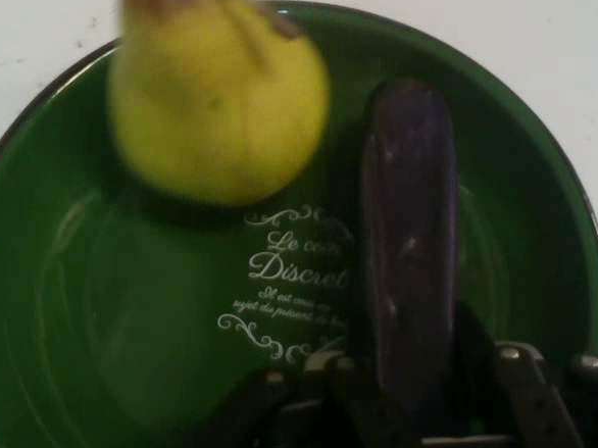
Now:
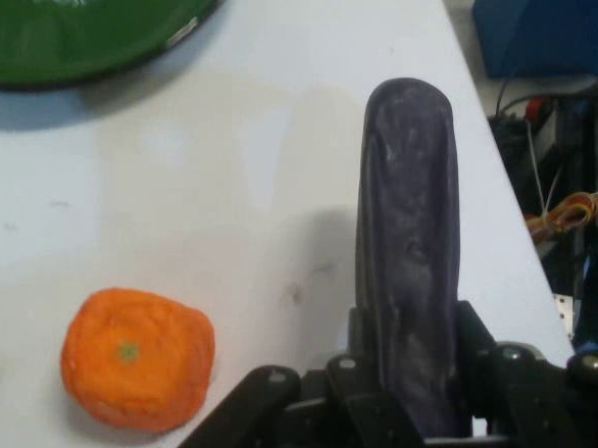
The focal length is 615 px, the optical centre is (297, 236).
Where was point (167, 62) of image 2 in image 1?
out of view
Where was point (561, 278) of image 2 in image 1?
out of view
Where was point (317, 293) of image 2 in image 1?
out of view
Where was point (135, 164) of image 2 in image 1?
out of view
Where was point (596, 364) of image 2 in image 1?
on the gripper
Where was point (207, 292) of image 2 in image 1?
out of view
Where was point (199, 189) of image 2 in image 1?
out of view
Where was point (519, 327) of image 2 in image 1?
out of view
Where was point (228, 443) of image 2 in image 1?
on the gripper
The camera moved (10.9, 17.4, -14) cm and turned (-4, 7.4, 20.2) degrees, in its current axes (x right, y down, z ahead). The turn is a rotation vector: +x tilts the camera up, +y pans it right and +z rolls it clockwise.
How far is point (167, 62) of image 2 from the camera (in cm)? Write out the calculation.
Same point in image 1: out of view, so can't triangulate
Estimated depth ≈ 35.9 cm
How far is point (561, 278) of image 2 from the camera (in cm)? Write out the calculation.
Same point in image 1: out of view, so can't triangulate
Estimated depth ≈ 66.6 cm
